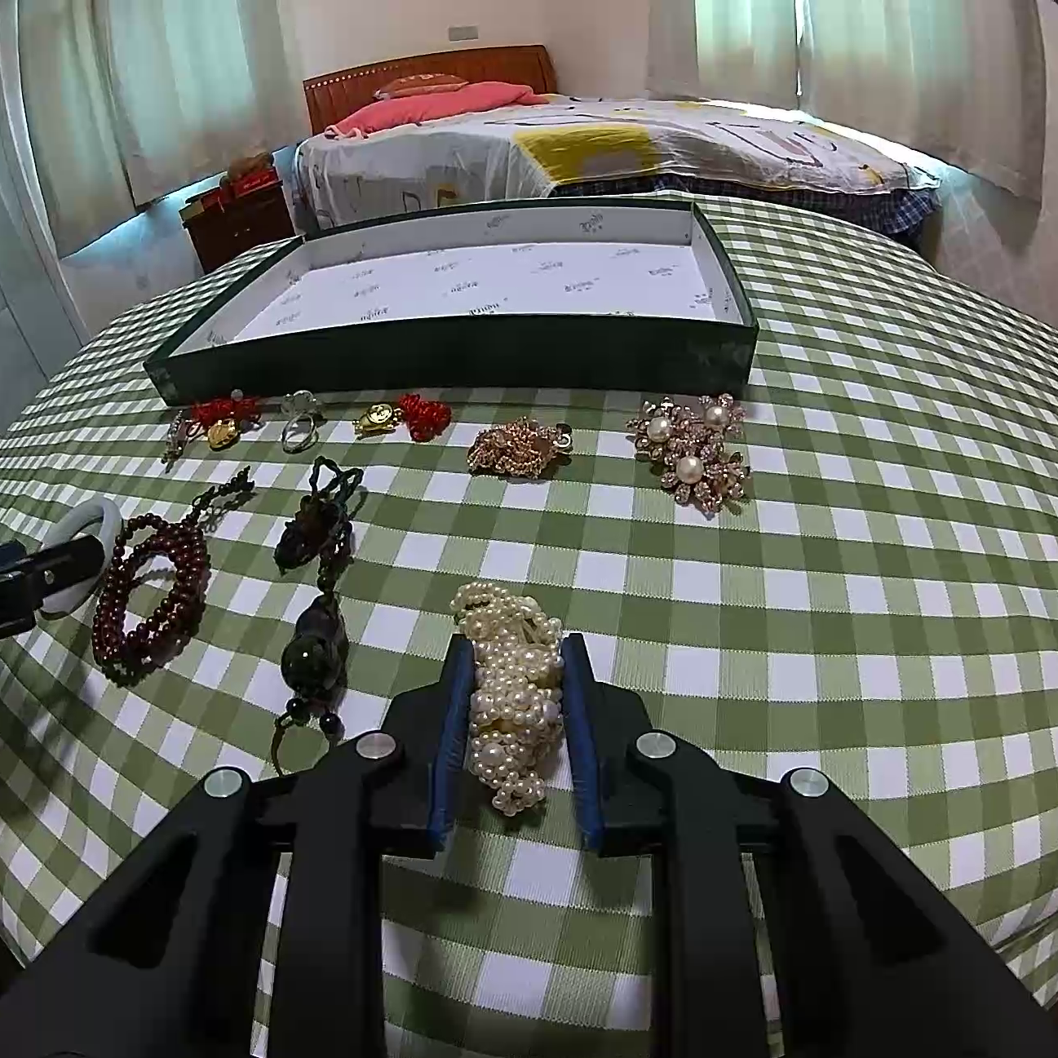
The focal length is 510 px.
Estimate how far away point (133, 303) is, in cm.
177.8
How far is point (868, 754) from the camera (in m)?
0.10
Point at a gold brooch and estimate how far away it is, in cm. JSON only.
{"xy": [520, 450], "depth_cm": 17.6}
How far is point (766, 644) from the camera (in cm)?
12.5
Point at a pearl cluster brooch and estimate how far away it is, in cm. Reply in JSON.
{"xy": [515, 719], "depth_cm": 9.9}
